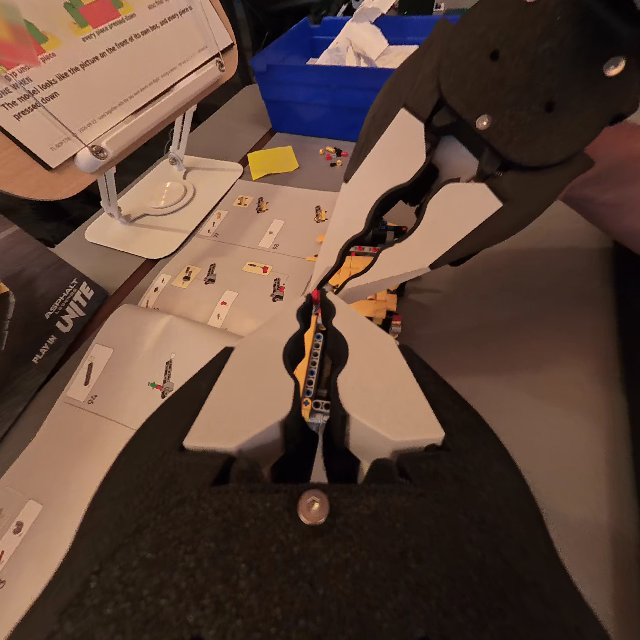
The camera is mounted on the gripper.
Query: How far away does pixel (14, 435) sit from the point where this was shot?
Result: The depth is 255 mm.
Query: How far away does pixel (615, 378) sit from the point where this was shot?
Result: The depth is 229 mm.
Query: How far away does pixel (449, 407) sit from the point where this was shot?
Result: The depth is 73 mm.
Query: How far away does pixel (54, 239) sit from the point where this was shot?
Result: The depth is 1372 mm.
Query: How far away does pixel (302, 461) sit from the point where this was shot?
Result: The depth is 219 mm.
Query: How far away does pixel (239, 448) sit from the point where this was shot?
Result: The depth is 63 mm.
